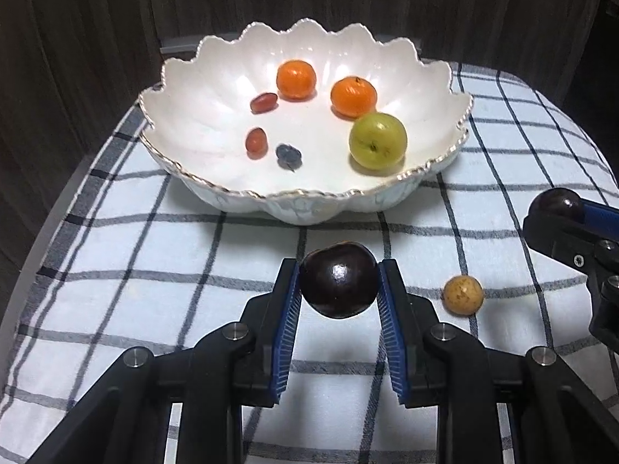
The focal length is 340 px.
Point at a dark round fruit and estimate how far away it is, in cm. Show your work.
Pixel: (337, 279)
Edge pixels: (329, 247), (350, 316)
Apparent size = √((350 - 329)² + (316 - 247)²) = 72 px
Actual size ≈ 2.5 cm
Depth = focal length · actual size / apparent size = 340 · 2.5 / 72 = 11.8 cm
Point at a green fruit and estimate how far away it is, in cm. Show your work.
Pixel: (377, 138)
Edge pixels: (349, 141), (407, 141)
Apparent size = 407 - 349 = 58 px
Actual size ≈ 4.6 cm
Depth = focal length · actual size / apparent size = 340 · 4.6 / 58 = 27.0 cm
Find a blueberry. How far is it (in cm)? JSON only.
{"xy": [288, 155], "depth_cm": 27.2}
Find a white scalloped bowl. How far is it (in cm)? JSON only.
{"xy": [200, 118], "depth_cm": 30.5}
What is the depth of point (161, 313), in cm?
18.7
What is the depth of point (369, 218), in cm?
25.7
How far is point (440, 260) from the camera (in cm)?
23.3
